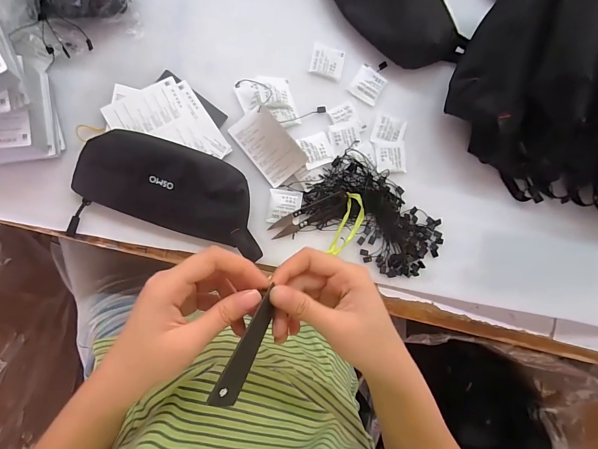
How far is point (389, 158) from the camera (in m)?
0.411
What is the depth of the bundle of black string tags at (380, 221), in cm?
40.7
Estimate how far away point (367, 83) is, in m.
0.414
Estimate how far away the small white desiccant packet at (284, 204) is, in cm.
39.7
